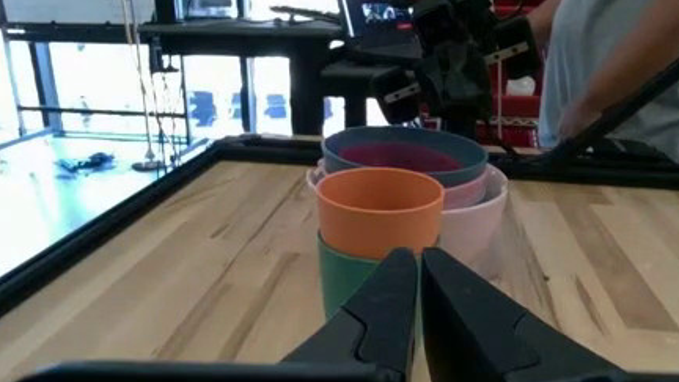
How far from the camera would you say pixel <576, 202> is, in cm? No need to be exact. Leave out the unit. 64
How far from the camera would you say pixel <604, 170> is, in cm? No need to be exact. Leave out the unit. 72
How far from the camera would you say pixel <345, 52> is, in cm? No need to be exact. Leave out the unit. 114
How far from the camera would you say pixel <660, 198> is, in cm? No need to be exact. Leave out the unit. 65
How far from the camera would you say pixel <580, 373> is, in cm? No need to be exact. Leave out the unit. 6
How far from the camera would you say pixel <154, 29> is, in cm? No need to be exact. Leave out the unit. 117
